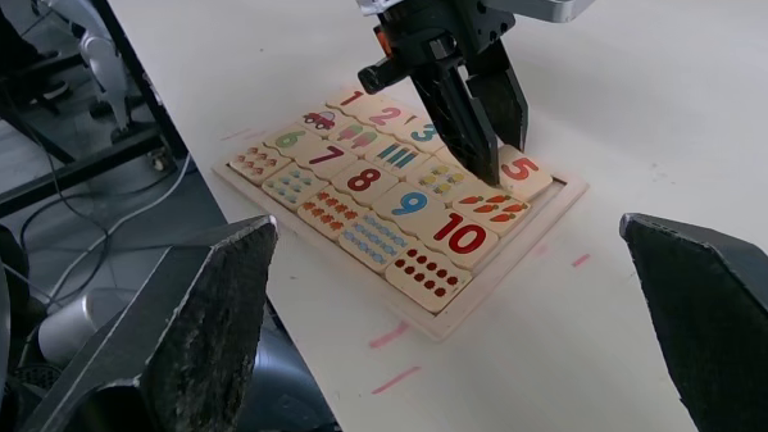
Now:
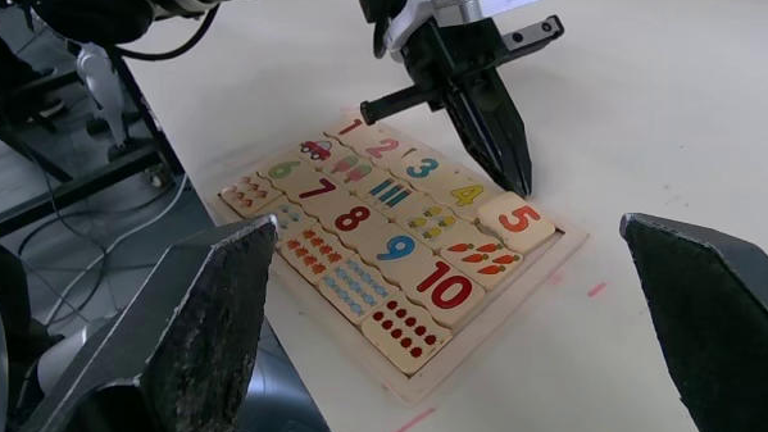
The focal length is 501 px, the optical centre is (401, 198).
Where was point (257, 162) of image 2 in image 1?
[262, 133]
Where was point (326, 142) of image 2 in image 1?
[328, 113]
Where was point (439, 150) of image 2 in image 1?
hidden
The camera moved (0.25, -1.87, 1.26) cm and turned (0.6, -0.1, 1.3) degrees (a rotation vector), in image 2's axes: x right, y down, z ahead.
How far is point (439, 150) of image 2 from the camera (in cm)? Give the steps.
Same point in image 1: hidden, so can't triangulate
Depth by eye ≈ 32.8 cm
